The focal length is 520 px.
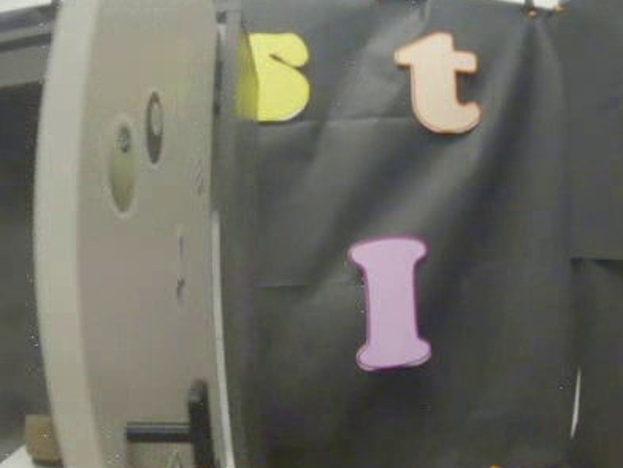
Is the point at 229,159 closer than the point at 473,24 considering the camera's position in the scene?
Yes

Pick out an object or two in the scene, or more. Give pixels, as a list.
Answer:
- dark handle (179, 433)

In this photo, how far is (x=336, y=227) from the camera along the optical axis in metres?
1.076

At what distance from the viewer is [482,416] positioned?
1.062 metres

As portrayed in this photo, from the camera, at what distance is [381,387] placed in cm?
105.1

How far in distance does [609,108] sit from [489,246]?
45.5 cm

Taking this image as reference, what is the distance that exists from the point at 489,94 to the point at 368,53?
11.78 inches

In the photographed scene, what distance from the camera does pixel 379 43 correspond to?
114.0 centimetres

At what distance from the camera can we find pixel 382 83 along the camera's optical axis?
112.3 cm

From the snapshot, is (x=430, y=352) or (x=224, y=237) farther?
(x=430, y=352)

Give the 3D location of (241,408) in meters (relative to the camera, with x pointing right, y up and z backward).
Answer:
(-0.075, -0.206, -0.509)

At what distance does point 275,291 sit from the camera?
3.466 ft

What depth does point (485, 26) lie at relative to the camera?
1.162 metres

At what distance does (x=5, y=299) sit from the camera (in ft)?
2.143

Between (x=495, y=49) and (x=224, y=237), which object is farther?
(x=495, y=49)

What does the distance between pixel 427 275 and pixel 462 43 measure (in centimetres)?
65.1

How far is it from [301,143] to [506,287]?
1.883 feet

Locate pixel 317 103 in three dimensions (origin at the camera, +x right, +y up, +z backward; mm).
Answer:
(11, 329, -1112)
